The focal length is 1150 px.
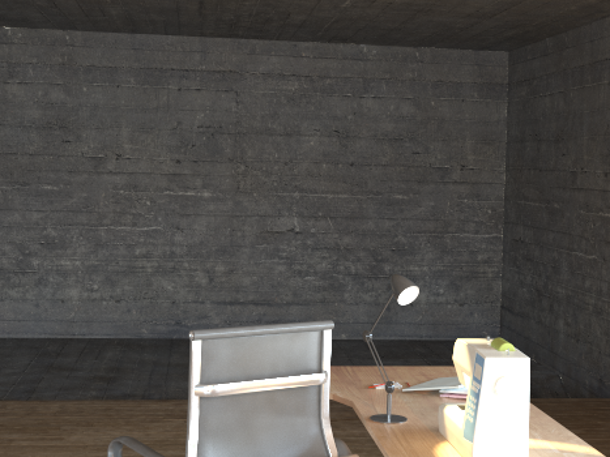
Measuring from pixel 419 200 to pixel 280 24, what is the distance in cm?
225

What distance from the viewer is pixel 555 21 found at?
802 cm

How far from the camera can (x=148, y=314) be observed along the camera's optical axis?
10.0 meters

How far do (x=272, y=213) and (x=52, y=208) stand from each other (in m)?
1.84

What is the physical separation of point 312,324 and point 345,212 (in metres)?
6.98

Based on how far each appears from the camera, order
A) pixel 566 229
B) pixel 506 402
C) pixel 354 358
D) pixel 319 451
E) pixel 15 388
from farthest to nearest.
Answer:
1. pixel 354 358
2. pixel 566 229
3. pixel 15 388
4. pixel 319 451
5. pixel 506 402

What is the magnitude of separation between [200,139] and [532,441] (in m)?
7.25

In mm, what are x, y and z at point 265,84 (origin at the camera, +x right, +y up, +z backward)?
(-334, 1252, -9994)

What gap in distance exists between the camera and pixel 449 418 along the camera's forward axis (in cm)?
296

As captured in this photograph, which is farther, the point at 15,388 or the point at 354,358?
the point at 354,358

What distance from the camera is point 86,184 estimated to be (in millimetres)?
9903

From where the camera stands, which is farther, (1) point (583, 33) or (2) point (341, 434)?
(1) point (583, 33)

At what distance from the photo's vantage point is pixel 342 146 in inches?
397

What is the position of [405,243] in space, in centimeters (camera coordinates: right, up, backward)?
(90, -13, -1019)

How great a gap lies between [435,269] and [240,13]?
317 cm

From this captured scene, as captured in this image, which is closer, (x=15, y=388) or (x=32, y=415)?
(x=32, y=415)

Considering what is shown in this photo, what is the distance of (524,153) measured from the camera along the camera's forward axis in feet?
31.6

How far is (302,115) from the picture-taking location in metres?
10.0

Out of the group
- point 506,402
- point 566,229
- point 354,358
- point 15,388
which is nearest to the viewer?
point 506,402

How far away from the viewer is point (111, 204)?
391 inches

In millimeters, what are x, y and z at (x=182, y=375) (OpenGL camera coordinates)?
(-865, -1041, -8329)

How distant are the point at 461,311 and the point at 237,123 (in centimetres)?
260

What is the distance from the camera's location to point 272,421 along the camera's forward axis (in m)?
3.12
